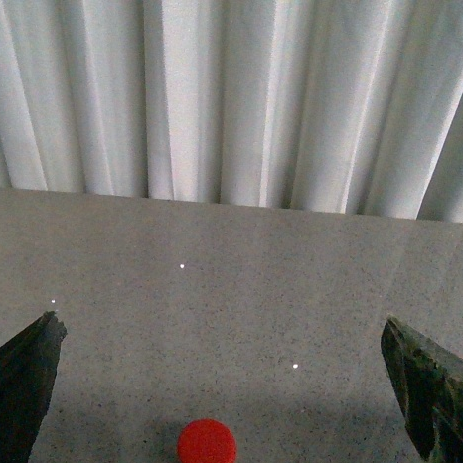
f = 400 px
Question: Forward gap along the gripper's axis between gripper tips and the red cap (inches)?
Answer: 2.8 inches

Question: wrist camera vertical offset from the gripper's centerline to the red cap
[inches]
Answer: Down 6.4 inches

